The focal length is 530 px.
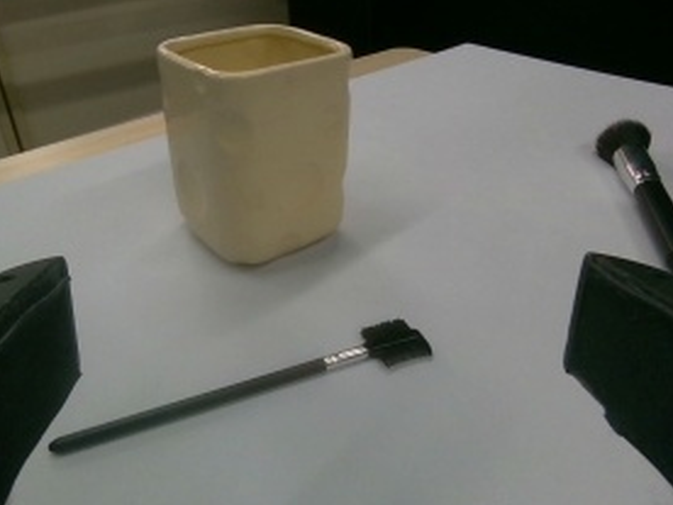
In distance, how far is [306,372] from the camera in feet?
0.753

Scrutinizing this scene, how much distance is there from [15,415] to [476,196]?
333mm

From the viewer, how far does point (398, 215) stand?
0.341 metres

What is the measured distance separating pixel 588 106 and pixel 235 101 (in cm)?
39.6

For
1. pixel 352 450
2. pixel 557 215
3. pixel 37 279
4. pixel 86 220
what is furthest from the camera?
pixel 557 215

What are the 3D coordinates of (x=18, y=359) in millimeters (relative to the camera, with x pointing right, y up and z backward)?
(-45, -15, -69)

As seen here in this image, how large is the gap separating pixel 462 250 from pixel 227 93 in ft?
0.532

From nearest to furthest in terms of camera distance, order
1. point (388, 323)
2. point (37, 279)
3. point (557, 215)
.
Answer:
point (37, 279) → point (388, 323) → point (557, 215)

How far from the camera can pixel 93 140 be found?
18.60 inches

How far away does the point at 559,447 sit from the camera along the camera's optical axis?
21.1 cm

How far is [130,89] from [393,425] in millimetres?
1551

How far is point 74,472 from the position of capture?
18.5 centimetres

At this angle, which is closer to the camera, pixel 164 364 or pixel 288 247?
pixel 164 364

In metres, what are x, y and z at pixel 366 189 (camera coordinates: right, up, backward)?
(0.020, 0.044, -0.369)

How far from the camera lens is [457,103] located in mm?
508

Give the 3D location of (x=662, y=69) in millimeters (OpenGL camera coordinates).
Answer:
(537, 306, -947)

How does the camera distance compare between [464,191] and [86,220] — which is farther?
[464,191]

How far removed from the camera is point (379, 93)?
526 millimetres

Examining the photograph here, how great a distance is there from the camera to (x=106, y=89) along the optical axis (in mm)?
1450

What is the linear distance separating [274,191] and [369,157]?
164 millimetres

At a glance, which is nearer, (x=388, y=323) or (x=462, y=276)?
(x=388, y=323)

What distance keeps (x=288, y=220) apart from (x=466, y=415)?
0.127 metres

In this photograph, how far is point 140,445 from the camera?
0.646 feet
